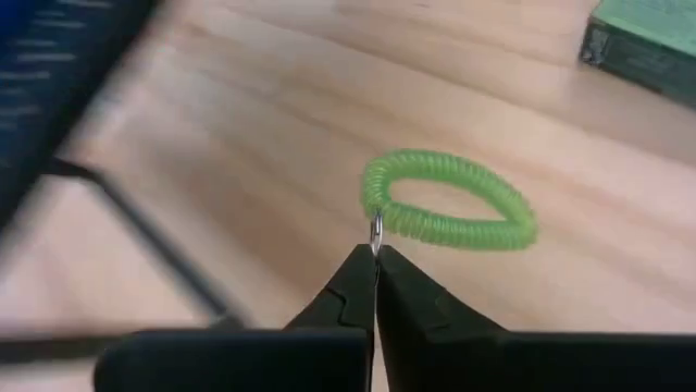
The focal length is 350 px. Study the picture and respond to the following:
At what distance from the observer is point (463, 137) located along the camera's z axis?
0.591 ft

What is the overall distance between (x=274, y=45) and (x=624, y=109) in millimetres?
215

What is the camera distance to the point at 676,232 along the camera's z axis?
13.5cm

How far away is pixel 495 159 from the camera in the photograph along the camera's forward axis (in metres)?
0.170

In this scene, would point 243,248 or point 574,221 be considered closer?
point 574,221

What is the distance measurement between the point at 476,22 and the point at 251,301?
0.202 m

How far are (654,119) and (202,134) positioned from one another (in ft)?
0.854

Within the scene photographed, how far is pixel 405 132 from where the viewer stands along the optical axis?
19.4cm

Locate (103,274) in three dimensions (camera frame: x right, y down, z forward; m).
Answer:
(-0.176, 0.056, 0.256)

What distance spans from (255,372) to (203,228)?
0.213 m

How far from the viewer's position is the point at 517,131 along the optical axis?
170mm

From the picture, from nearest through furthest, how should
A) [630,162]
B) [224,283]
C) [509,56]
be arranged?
[630,162] → [509,56] → [224,283]

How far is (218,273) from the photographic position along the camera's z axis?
0.215 metres

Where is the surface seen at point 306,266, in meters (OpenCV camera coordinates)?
(-0.021, 0.037, 0.194)

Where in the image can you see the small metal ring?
(376, 231)

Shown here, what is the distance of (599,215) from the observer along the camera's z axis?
147 millimetres

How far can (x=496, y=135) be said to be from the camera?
174 mm

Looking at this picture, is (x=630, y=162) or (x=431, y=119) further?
(x=431, y=119)
